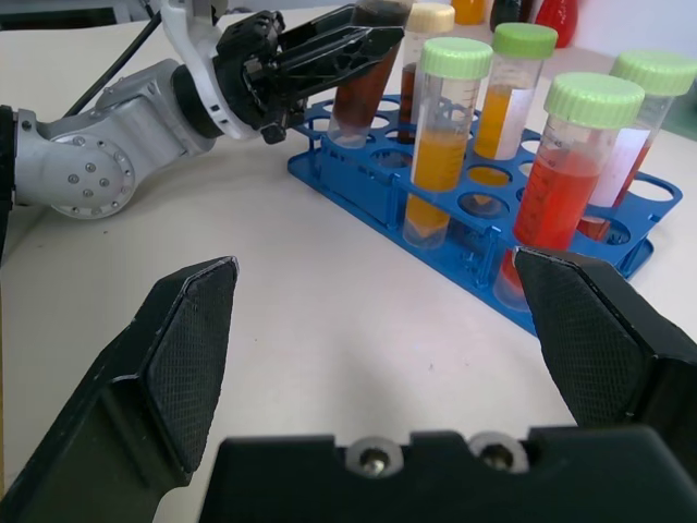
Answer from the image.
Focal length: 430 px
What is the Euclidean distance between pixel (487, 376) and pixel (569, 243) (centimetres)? approx. 7.6 cm
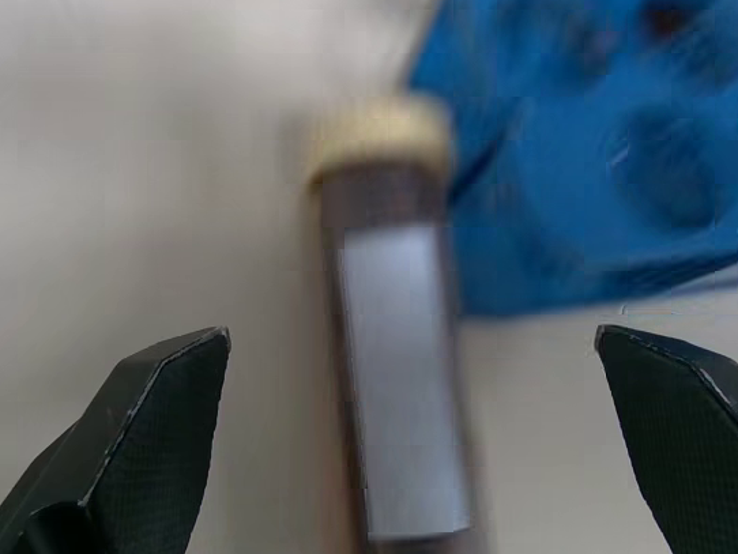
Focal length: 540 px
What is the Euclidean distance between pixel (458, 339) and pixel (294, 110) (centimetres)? approx. 7.8 cm
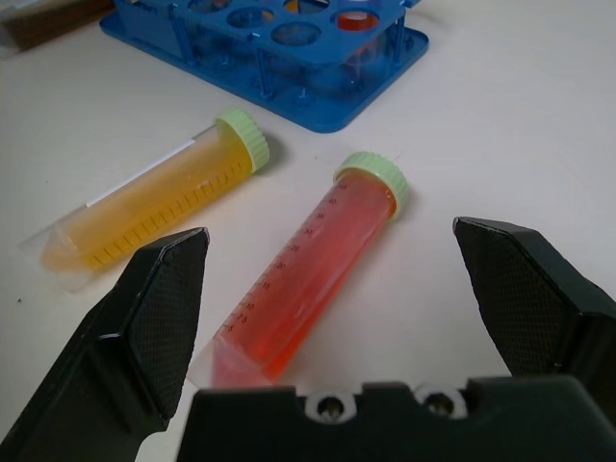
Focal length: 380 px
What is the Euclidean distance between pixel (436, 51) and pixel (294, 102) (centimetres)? approx. 11.7 cm
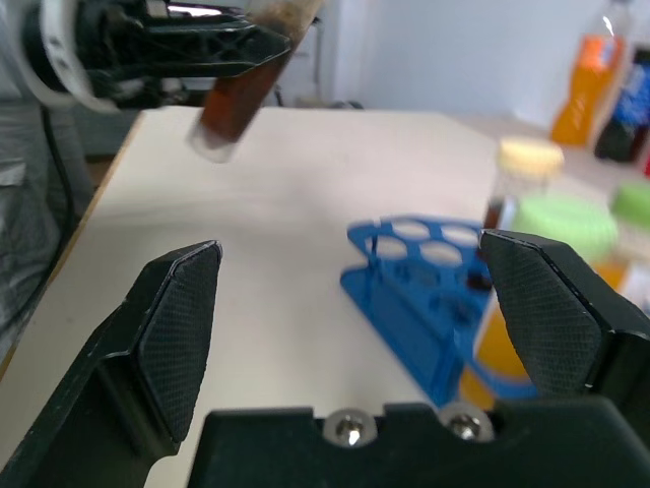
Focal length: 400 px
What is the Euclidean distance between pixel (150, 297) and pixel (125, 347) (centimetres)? approx. 1.1 cm
